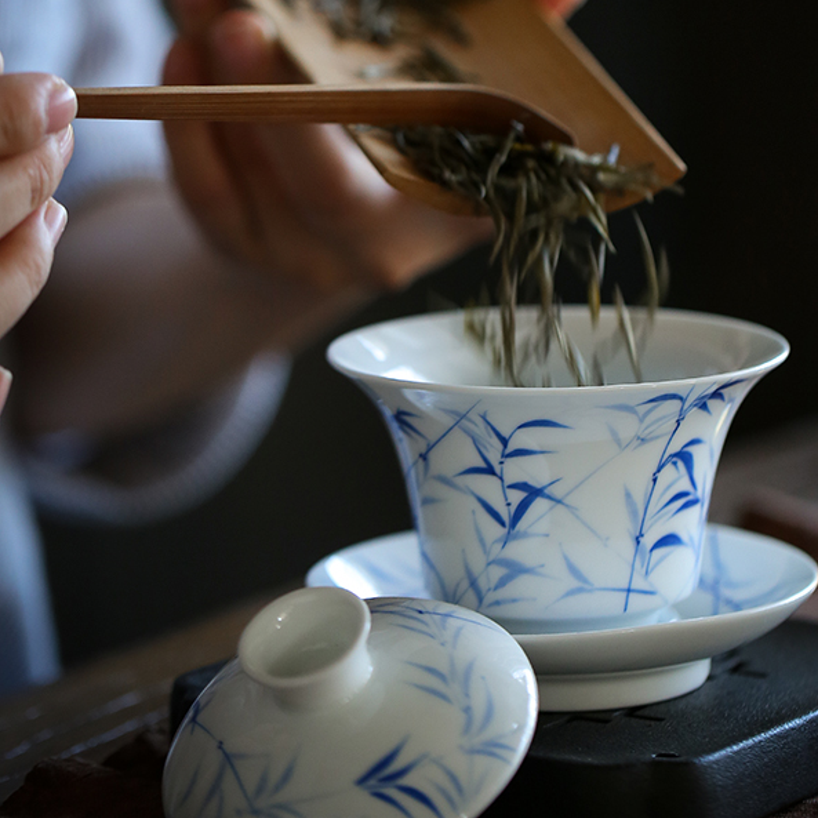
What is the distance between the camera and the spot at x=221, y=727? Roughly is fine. I'd estimate 0.34 m.
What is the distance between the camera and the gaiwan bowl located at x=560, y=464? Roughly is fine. I'd estimate 0.37 m.
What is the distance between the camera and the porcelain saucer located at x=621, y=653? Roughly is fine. I'd estimate 0.36 m.
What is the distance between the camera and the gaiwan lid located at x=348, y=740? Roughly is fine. I'd estimate 0.33 m.
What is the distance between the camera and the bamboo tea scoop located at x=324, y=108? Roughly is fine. I'd estimate 0.38 m.
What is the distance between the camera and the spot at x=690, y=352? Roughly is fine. I'd estimate 0.40 m.
